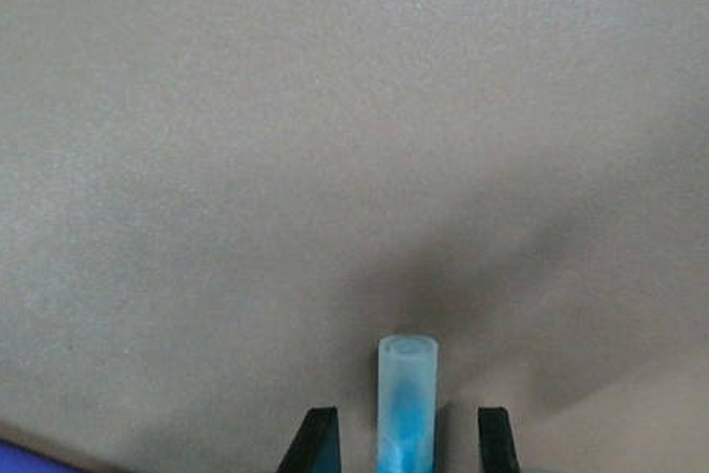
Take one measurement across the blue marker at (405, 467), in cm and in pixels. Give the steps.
Real size ≈ 1.4 cm
Endpoints: (378, 466), (431, 468)
Size in the image = √((431 - 378)² + (468 - 466)²) = 53 px
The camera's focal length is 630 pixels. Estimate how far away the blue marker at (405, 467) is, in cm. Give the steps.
Distance = focal length × real size / size in the image = 630 × 1.4 / 53 = 16.6 cm
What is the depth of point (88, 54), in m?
0.149
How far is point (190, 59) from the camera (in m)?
0.151
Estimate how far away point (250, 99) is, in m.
0.153
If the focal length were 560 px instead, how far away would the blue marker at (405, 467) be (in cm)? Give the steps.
Distance = focal length × real size / size in the image = 560 × 1.4 / 53 = 14.8 cm
